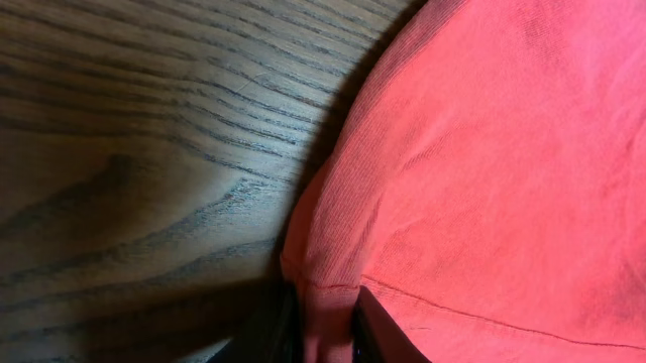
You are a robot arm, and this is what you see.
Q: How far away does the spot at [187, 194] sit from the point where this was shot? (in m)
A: ~0.085 m
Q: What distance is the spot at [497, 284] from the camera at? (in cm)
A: ~12.8 cm
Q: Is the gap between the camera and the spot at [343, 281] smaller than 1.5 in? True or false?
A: False
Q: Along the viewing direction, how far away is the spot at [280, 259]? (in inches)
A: ~3.8 in
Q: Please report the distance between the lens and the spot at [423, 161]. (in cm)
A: ~10.8 cm
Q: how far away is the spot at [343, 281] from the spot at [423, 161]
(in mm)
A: ~47 mm
